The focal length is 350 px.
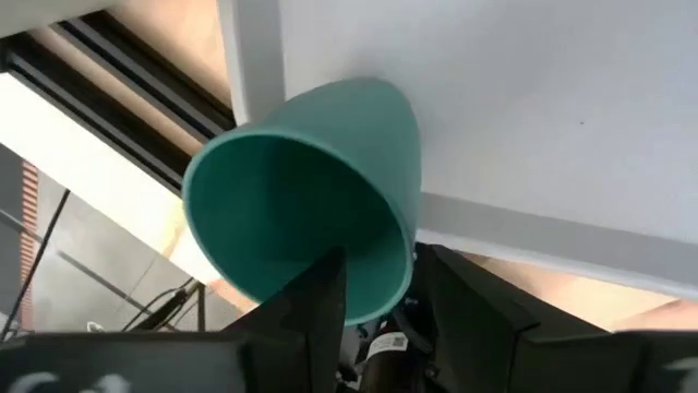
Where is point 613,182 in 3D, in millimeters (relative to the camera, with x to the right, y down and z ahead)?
(132, -9, 176)

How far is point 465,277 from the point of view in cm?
8.1

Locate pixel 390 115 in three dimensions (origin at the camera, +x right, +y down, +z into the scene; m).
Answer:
(0.015, -0.034, 0.141)

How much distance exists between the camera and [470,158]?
0.19 meters

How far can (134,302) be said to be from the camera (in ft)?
6.02

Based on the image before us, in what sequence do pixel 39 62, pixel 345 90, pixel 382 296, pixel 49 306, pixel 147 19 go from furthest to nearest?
1. pixel 49 306
2. pixel 39 62
3. pixel 147 19
4. pixel 345 90
5. pixel 382 296

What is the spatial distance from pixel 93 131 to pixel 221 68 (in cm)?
11.1

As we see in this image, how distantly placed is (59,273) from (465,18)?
2.43 metres

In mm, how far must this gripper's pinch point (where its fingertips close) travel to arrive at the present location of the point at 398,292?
11

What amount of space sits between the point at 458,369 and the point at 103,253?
79.52 inches

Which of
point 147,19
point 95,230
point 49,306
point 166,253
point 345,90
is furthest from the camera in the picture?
point 49,306

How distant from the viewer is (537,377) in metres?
0.05

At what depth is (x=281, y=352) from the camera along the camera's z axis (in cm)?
4.5

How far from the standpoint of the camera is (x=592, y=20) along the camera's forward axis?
0.14 meters

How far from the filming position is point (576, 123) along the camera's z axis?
6.57 inches

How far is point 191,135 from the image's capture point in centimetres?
21.5

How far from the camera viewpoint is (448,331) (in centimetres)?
8.8

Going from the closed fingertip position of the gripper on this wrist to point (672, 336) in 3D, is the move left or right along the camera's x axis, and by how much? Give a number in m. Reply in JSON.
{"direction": "right", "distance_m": 0.022}

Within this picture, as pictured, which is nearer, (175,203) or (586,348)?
(586,348)

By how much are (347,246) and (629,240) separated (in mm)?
153

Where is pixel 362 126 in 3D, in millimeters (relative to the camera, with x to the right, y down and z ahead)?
(3, -24, 114)

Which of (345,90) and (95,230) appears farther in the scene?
(95,230)

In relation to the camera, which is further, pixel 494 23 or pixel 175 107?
pixel 175 107

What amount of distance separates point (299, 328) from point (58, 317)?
2923 mm

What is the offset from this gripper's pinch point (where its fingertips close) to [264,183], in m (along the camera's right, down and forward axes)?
(-0.048, -0.026, 0.043)

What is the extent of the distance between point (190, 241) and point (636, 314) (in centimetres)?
32.4

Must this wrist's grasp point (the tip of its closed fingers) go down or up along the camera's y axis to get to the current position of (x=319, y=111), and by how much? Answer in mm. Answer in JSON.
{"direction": "up", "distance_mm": 47}
